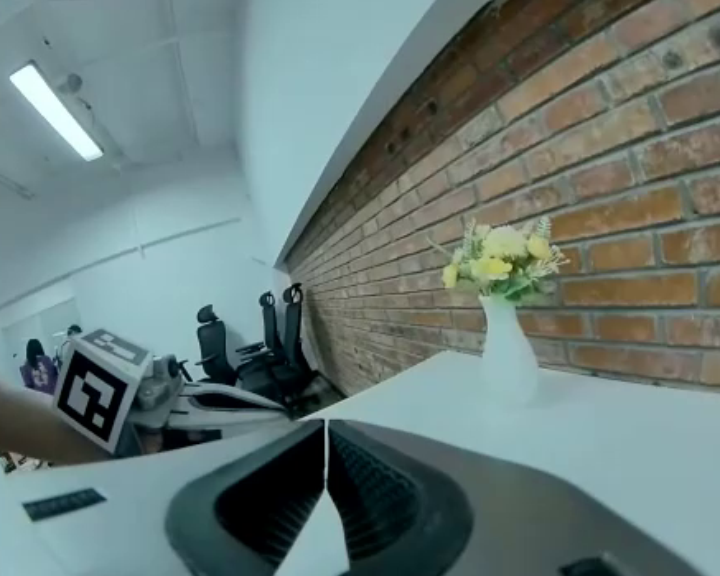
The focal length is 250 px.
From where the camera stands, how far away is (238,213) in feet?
8.094

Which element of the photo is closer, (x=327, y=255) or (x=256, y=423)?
(x=256, y=423)

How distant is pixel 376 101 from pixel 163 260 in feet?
8.812

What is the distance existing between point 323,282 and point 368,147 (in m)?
0.986

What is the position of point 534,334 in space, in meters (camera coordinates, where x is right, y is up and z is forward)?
(0.361, -0.095, 0.463)

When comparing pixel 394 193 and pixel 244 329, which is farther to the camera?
pixel 244 329

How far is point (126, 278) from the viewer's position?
1.994m

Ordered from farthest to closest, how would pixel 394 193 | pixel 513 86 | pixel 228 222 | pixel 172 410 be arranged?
1. pixel 228 222
2. pixel 394 193
3. pixel 513 86
4. pixel 172 410

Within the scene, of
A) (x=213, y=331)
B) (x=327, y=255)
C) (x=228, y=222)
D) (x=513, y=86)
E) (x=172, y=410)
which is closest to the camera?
(x=172, y=410)

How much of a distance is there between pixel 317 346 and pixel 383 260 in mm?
1652

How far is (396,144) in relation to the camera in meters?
0.654

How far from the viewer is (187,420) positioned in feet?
0.492

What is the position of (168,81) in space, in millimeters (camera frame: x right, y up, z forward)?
(-1551, 1771, 1372)

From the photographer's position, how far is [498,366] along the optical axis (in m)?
0.388

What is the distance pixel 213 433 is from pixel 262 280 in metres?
2.555

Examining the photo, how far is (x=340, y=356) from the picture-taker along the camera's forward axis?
1.742 metres

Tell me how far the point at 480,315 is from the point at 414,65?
573 millimetres

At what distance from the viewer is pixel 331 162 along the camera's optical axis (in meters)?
0.759

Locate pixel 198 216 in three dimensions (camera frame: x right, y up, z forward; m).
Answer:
(-1.733, 0.790, 2.313)

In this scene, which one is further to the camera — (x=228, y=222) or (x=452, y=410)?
(x=228, y=222)

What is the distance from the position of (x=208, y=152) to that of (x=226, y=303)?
5.901 ft

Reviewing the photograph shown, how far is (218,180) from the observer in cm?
240.1

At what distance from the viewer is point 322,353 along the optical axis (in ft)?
7.401
